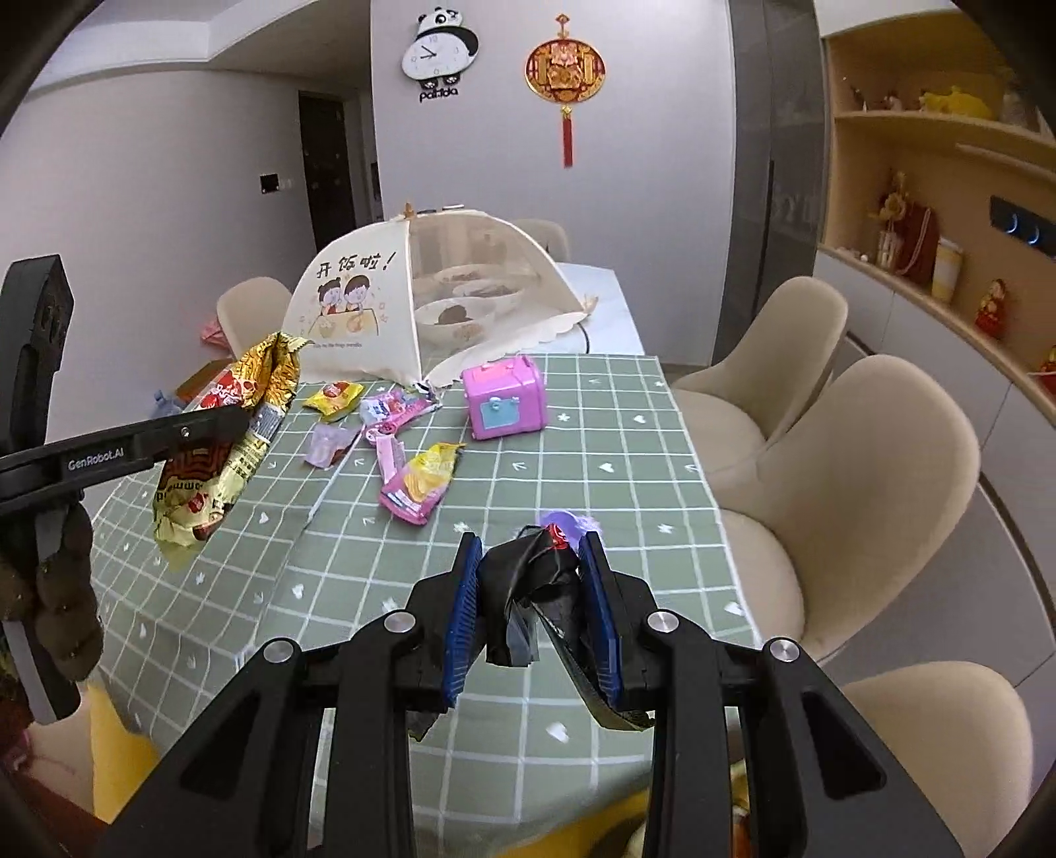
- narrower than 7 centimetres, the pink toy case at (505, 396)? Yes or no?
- no
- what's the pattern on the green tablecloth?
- white grid with small hearts and arrows
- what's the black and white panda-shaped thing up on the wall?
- It's a wall clock.
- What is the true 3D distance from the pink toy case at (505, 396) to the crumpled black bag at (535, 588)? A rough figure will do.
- Approximately 37 centimetres.
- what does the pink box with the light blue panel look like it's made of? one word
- plastic
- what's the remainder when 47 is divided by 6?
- The remainder is 5.
